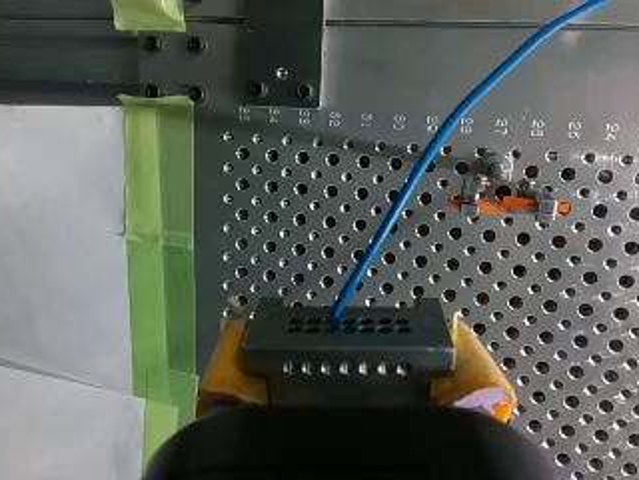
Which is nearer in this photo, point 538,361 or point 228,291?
point 538,361

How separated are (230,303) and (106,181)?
0.120 m

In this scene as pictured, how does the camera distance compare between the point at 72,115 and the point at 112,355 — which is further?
the point at 112,355

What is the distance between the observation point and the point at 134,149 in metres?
0.412

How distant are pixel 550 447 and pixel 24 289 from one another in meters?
0.390

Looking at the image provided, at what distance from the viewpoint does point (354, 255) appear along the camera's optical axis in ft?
1.281

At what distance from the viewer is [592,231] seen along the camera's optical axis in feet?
1.143

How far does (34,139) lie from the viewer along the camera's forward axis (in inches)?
16.99

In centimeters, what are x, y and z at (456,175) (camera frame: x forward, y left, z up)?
(36.2, -8.3, 3.9)

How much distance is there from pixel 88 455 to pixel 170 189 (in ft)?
0.751

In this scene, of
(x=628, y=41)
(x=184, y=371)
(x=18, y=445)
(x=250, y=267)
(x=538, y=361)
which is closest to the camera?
(x=628, y=41)

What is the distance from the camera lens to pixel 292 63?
1.211ft

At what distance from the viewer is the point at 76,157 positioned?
426 millimetres

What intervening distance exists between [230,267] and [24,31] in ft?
0.707

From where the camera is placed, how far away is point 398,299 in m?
0.386

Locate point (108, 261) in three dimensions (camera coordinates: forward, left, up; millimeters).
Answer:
(435, 150, -15)

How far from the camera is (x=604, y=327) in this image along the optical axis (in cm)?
36.0
